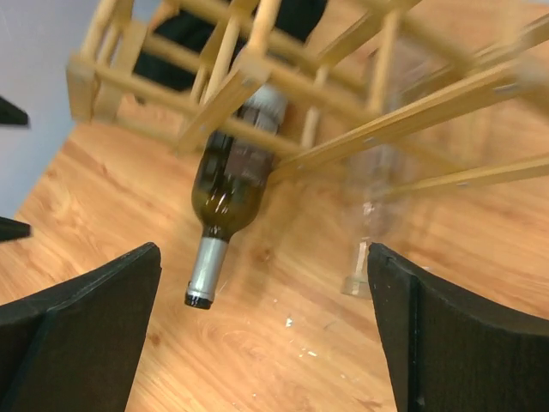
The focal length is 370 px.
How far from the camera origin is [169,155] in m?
0.539

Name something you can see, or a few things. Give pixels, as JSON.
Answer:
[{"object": "blurred clear bottle", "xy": [364, 227]}]

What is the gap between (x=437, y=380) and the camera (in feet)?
0.275

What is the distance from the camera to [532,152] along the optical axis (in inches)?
15.31

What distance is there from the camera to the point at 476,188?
0.395 meters

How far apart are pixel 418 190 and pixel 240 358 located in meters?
0.266

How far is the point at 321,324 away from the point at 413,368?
0.318 meters

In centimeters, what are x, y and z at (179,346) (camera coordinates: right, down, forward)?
(-11.4, 16.9, 44.6)

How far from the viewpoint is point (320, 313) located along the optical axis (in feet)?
1.336

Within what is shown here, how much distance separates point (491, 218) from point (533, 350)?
382 mm

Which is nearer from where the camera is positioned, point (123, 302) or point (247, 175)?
point (123, 302)

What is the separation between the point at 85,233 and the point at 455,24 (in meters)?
0.582

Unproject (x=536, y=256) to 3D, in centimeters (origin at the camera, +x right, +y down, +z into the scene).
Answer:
(26.0, 5.0, 36.0)

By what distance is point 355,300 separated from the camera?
40.0cm

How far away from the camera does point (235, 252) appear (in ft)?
1.511

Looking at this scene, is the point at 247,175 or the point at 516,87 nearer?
the point at 516,87

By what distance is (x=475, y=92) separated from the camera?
196 millimetres

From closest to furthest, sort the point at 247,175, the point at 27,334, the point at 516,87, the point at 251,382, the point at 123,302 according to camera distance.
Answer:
the point at 27,334, the point at 123,302, the point at 516,87, the point at 247,175, the point at 251,382
